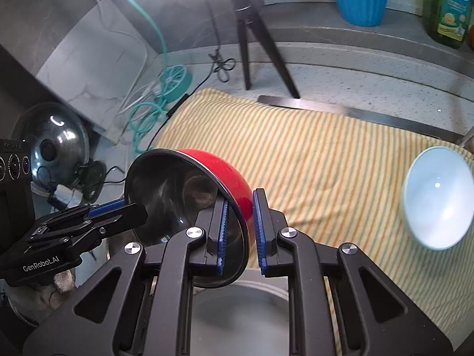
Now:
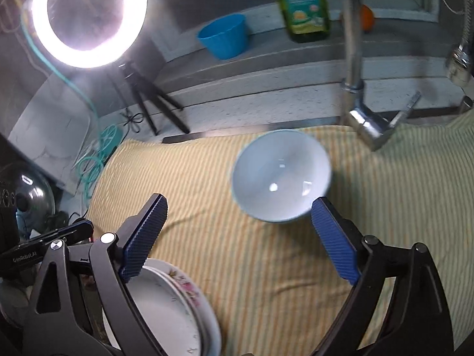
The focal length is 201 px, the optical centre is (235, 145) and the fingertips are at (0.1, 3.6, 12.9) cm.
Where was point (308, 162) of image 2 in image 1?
[456, 190]
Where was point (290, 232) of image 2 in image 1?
[417, 251]
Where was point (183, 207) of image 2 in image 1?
[309, 202]
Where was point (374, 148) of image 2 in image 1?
out of view
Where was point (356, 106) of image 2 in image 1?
out of view
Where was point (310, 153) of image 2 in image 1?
[460, 182]
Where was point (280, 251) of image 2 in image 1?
[406, 269]
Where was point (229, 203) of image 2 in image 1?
[369, 209]
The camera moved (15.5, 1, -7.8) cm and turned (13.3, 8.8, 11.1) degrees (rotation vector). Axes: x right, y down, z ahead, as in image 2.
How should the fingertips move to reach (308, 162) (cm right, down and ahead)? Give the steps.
In image 1: (456, 190)
Lens distortion: too large to triangulate
Depth by eye ~ 23.3 cm
Right of the camera ~ 9.0 cm
Down from the camera ~ 2.1 cm
Offset = (right, down, depth) - fingertips = (9.0, 2.1, 23.3) - (0.1, 3.6, 12.9) = (8.9, -1.5, 10.4) cm
If I closed now, would that point be between the fingertips? no
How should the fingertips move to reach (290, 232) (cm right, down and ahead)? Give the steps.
In image 1: (417, 251)
Lens distortion: too large to triangulate
Depth by eye ~ 22.2 cm
Right of the camera ~ 6.7 cm
Down from the camera ~ 10.7 cm
Offset = (right, down, depth) - fingertips = (6.7, 10.7, 22.2) - (0.1, 3.6, 12.9) = (6.6, 7.1, 9.3) cm
If I closed now, would that point be between the fingertips? no
